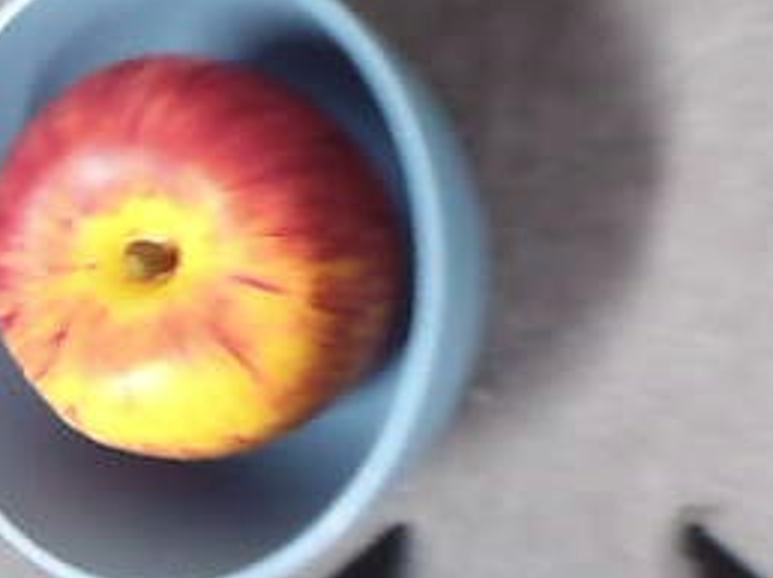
i need the depth for the bowl at (x=157, y=531)
Report lengths in mm. Just the number. -> 266
How wide is the apple at (x=190, y=238) from the gripper's point of view in mm? Just the number. -> 73
The apple at (x=190, y=238) from the bowl at (x=157, y=531), distance in mm? Just the number. -> 65
